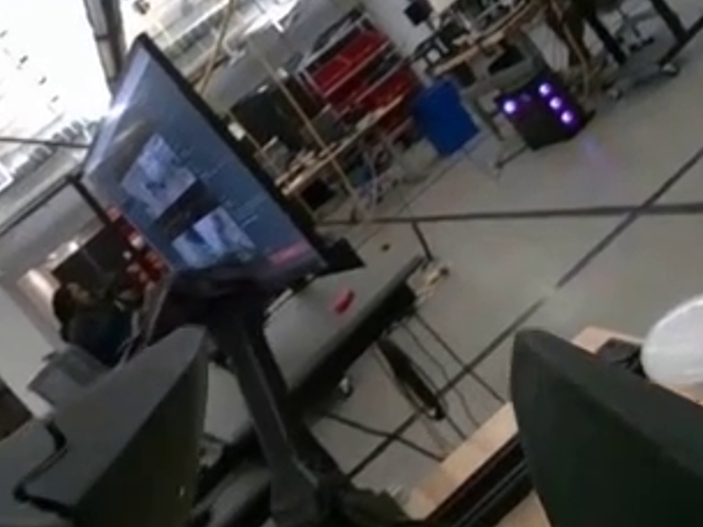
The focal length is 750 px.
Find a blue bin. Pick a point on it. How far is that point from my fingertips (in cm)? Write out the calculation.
Where the fingertips would meet: at (362, 358), depth ≈ 10.9 cm
Blue bin: at (440, 114), depth ≈ 534.5 cm
Forward = object depth − fingertip depth = 534.5 − 10.9 = 523.6 cm
Right of the fingertips ≈ 106.5 cm
Down from the fingertips ≈ -84.4 cm
Straight-line distance = √(forward² + right² + down²) = √(523.6² + 106.5² + (-84.4)²) = 540.9 cm
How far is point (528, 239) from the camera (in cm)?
392.5
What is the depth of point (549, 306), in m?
3.184
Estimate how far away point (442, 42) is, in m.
5.151
